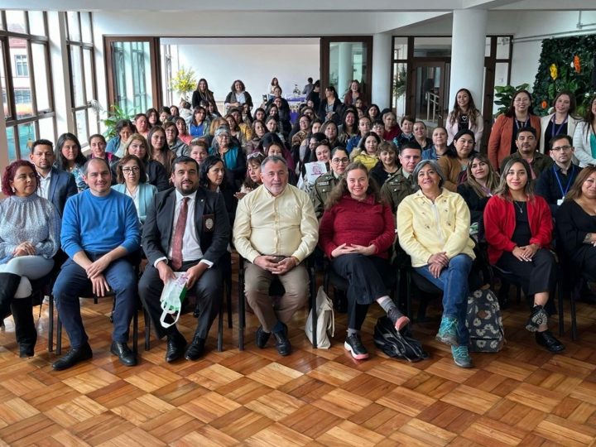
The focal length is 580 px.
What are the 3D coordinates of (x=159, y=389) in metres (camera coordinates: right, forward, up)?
(-0.75, 3.12, -0.89)

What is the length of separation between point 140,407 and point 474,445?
163 cm

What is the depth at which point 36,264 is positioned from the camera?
138 inches

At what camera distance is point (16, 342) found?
12.0ft

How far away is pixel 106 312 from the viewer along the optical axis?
167 inches

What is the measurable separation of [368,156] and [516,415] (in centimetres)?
309

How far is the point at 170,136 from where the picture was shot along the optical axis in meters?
5.98

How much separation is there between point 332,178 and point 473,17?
4.66 metres

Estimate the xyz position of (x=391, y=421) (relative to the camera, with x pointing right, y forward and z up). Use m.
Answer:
(0.45, 2.78, -0.95)

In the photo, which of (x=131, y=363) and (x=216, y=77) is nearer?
(x=131, y=363)

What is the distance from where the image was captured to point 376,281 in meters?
3.48

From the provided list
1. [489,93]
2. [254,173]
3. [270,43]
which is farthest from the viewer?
[270,43]

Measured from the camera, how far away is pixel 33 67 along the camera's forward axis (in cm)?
922

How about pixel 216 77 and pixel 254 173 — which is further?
pixel 216 77

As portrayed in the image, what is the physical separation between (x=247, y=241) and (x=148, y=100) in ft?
34.6

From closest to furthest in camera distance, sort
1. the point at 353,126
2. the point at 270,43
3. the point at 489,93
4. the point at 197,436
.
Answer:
the point at 197,436 → the point at 353,126 → the point at 489,93 → the point at 270,43

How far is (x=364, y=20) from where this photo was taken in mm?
12797

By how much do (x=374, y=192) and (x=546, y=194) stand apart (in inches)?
58.6

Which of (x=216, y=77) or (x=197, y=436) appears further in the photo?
(x=216, y=77)

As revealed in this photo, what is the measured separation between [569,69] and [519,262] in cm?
880

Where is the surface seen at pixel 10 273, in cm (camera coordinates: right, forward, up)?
(-167, 336, -29)

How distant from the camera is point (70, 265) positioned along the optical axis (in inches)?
138

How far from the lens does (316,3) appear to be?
803 cm
